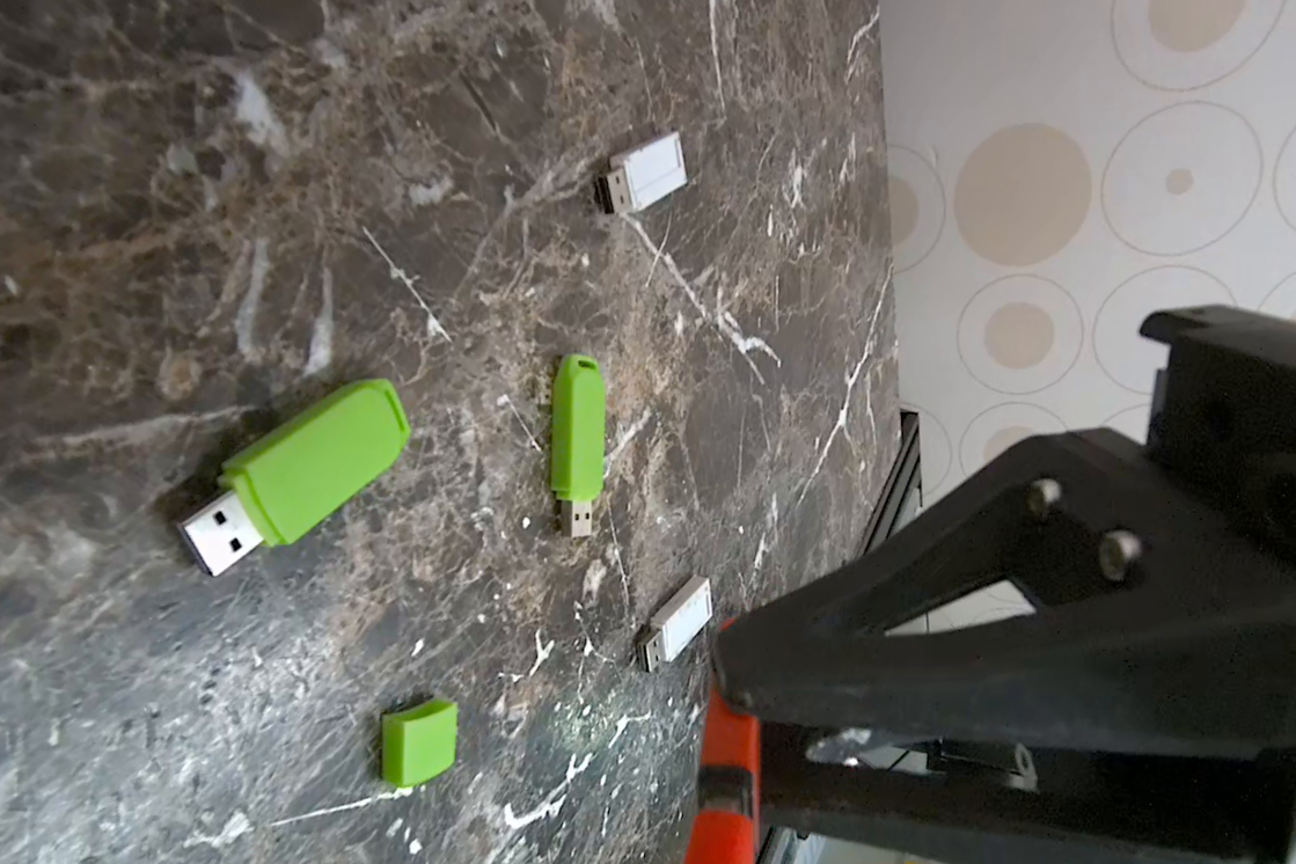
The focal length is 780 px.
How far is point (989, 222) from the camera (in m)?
0.657
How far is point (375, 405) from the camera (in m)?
0.179
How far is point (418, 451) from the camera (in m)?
0.202
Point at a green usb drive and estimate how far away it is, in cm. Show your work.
Location: (334, 449)
Opposite edges: (191, 547), (401, 407)
Apparent size = sqrt((401 - 191)^2 + (547 - 407)^2) = 252 px
Physical size: about 5.2 cm
Depth = focal length * physical size / apparent size = 780 * 5.2 / 252 = 16.1 cm
